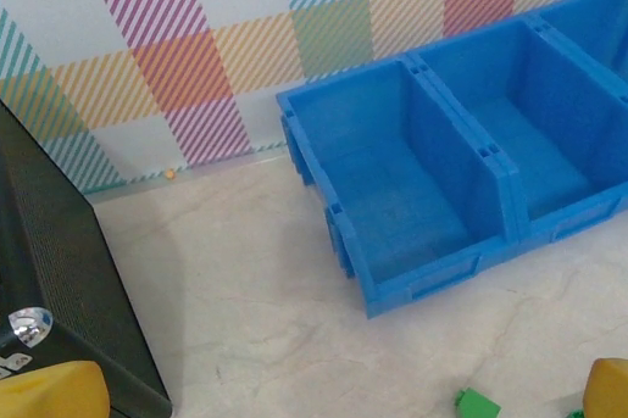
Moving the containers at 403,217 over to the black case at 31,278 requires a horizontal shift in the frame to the left.
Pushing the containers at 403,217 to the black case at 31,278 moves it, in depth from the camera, closer
